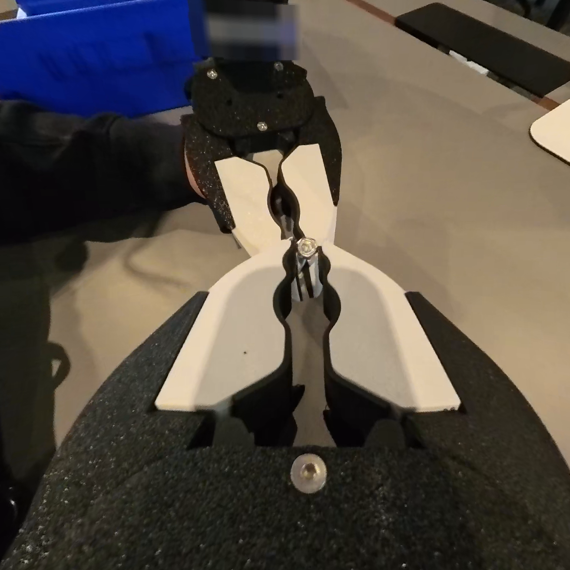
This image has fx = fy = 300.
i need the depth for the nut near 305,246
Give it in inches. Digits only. 5.9
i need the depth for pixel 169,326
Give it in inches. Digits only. 3.4
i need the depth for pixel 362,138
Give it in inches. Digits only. 12.1
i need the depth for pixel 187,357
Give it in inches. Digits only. 3.0
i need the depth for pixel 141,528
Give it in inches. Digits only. 1.8
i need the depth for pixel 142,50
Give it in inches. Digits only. 11.3
